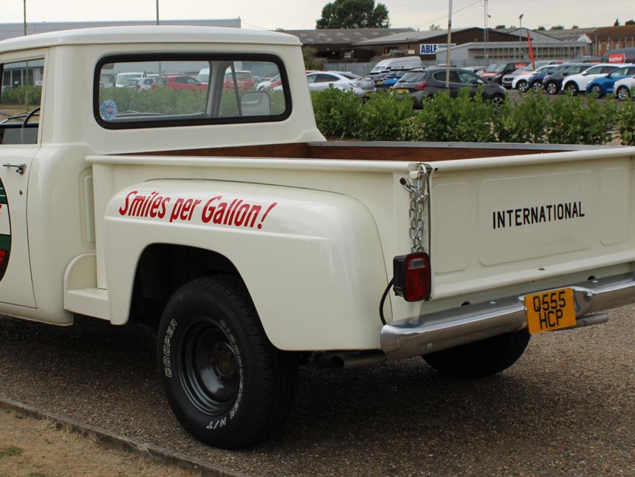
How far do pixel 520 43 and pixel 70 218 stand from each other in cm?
7752

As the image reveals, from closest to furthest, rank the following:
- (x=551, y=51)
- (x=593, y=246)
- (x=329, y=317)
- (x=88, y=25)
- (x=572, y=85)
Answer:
(x=329, y=317) < (x=593, y=246) < (x=572, y=85) < (x=88, y=25) < (x=551, y=51)

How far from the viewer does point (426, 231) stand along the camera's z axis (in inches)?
152

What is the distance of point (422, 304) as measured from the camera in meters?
3.94

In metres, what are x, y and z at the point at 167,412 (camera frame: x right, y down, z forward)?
(-0.79, 0.91, 5.12)

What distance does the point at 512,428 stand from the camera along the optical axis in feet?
15.9

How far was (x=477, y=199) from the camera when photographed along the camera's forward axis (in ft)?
13.4

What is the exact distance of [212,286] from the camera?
172 inches

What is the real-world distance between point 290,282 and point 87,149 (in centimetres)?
177

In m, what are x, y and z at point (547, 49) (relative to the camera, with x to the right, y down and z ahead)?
(18.56, -15.29, 80.16)

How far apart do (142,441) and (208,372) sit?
45 cm

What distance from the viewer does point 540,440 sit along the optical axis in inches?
184

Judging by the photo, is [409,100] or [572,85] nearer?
[409,100]

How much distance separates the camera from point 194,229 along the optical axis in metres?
4.35

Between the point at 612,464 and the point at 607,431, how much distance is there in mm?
440

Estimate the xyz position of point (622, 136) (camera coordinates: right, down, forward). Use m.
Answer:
(4.25, -1.44, 13.97)

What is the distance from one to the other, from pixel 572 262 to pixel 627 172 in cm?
59

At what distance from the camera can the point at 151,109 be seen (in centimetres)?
559

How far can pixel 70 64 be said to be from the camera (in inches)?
204

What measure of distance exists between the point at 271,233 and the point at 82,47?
1896mm

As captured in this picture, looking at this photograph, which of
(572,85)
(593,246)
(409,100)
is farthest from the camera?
(572,85)

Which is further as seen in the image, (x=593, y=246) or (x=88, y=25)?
(x=88, y=25)

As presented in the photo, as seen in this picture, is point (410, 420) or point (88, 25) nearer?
point (410, 420)
